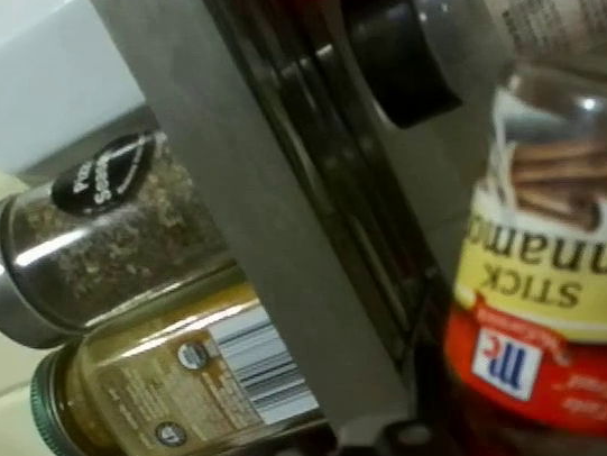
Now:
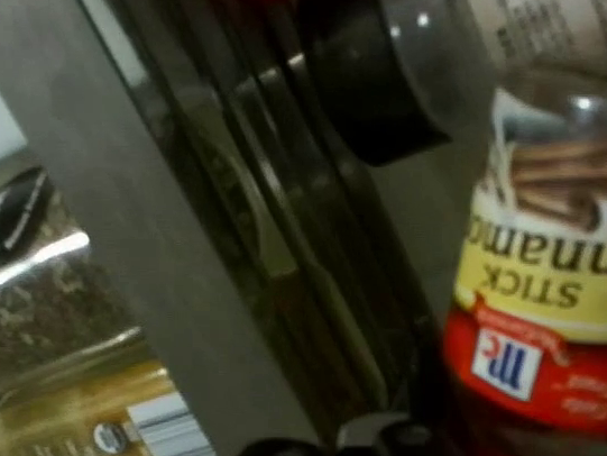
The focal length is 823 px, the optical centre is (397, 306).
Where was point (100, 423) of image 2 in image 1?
[183, 344]
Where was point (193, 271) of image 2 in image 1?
[279, 200]
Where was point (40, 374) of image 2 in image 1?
[133, 306]
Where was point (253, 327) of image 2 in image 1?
[326, 244]
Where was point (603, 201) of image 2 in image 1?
moved
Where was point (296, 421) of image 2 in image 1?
[359, 320]
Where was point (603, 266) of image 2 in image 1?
moved
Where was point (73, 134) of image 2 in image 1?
[188, 94]
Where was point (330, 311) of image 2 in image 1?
[364, 251]
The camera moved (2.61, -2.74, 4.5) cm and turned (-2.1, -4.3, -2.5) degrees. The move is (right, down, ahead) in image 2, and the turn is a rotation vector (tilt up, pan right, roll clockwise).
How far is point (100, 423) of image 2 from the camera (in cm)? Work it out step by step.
In image 1: (183, 344)
Lens distortion: small
Corrected for the turn = (183, 344) rotated by (2.1, 4.3, 2.5) degrees = (247, 306)
Parallax in x = 247 - 100 = 147 px
Pixels from centre = 247 - 397 = -150 px
Depth = (focal length * move right - pixels from centre * move ahead) / parallax = (823 * 2.61 - (-150) * 4.5) / 147 = (2148.03 - (-675)) / 147 = 2823.03 / 147 = 19.2 cm
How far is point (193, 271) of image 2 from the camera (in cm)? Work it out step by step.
In image 1: (279, 200)
Lens distortion: small
Corrected for the turn = (279, 200) rotated by (2.1, 4.3, 2.5) degrees = (346, 166)
Parallax in x = 346 - 193 = 153 px
Pixels from centre = 346 - 397 = -51 px
Depth = (focal length * move right - pixels from centre * move ahead) / parallax = (823 * 2.61 - (-51) * 4.5) / 153 = (2148.03 - (-229.5)) / 153 = 2377.53 / 153 = 15.5 cm
